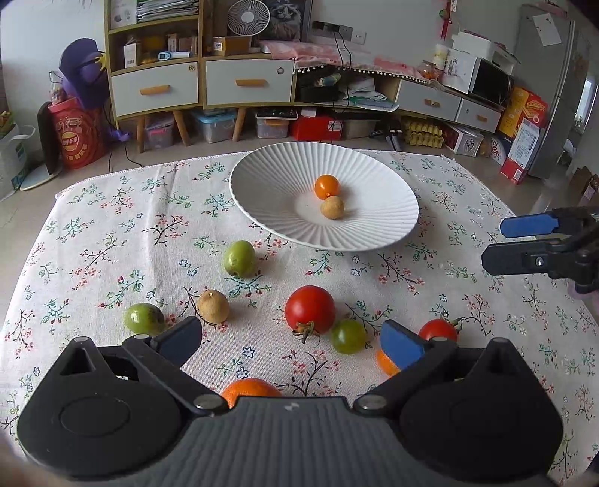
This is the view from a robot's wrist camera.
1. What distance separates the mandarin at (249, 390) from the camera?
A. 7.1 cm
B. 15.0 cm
B.
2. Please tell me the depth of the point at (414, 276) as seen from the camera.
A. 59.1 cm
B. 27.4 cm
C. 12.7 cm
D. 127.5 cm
B.
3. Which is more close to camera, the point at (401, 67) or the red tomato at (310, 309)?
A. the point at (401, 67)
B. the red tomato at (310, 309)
B.
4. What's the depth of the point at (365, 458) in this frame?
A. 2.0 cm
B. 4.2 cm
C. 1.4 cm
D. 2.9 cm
B.
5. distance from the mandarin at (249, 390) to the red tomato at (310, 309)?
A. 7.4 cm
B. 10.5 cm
A.
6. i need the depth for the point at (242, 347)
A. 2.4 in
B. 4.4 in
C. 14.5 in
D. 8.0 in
D.
